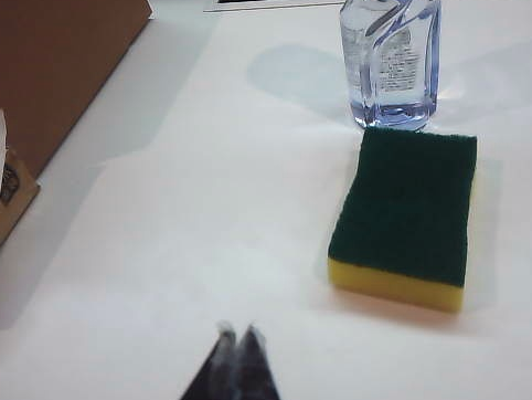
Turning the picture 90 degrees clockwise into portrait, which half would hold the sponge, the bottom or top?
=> bottom
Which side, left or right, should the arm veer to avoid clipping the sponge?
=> left
